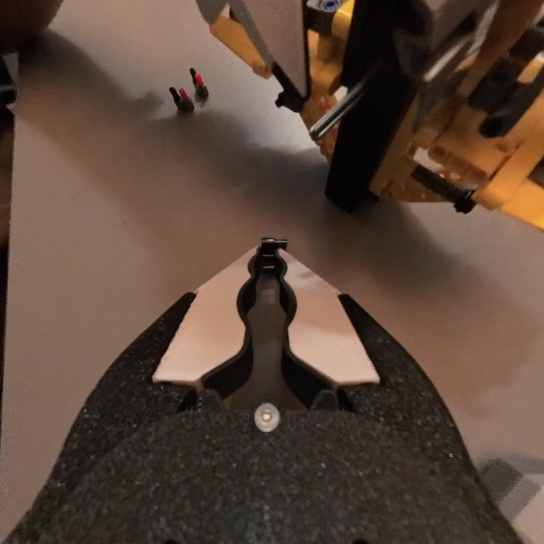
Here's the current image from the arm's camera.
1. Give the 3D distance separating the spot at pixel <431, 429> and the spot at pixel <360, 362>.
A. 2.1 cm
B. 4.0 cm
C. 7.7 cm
A
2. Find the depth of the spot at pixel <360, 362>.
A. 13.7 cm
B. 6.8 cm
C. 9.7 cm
B
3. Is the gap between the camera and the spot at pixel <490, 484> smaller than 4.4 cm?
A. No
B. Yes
A
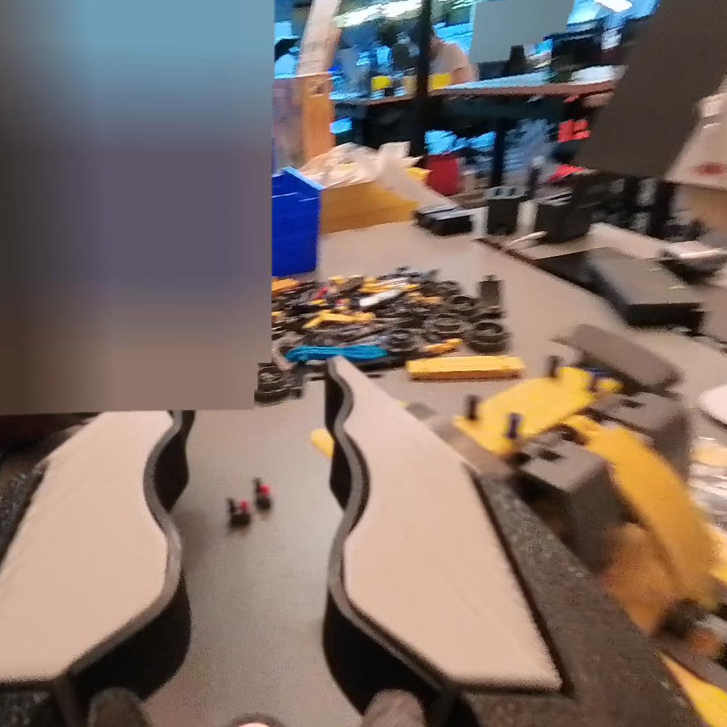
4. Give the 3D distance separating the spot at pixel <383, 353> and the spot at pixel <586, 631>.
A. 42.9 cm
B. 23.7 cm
A
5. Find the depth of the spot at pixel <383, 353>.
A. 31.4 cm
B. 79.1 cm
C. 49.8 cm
C
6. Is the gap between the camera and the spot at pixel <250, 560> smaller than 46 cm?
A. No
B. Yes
B
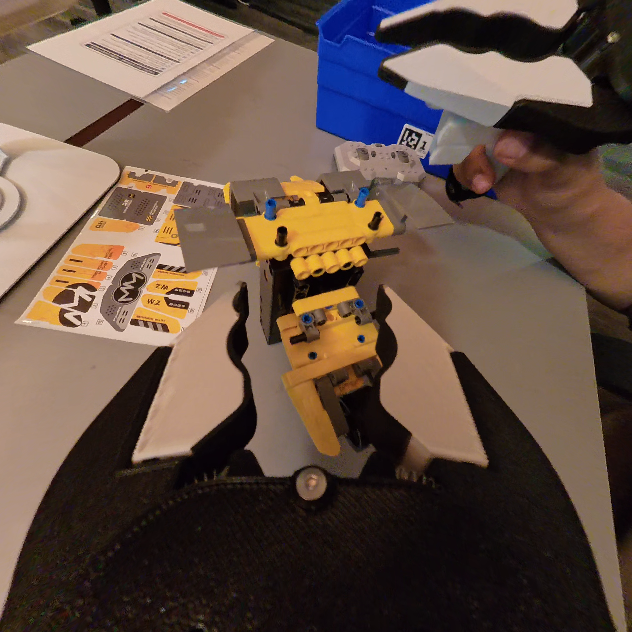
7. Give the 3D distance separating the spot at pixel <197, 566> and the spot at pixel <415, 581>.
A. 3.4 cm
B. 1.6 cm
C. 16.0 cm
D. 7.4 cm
A
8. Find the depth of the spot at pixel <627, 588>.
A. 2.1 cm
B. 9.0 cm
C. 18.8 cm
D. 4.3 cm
C
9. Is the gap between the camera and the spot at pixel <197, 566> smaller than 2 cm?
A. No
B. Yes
A
